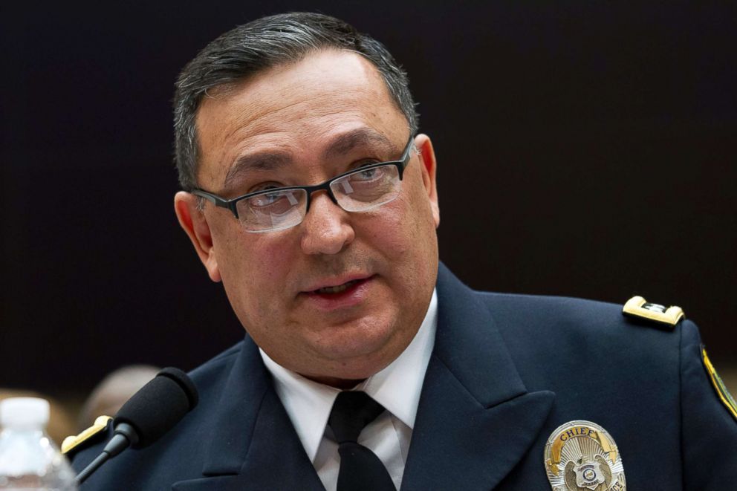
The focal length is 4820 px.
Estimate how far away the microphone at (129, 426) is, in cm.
304.5
